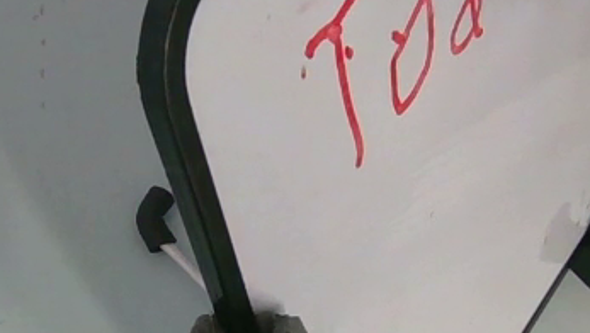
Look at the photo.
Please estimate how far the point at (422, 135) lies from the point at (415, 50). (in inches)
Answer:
0.9
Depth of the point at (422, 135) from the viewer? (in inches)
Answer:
7.3
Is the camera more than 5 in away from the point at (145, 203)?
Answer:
yes
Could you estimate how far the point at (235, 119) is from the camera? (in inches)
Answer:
5.0
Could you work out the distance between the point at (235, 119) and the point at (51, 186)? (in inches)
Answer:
6.8
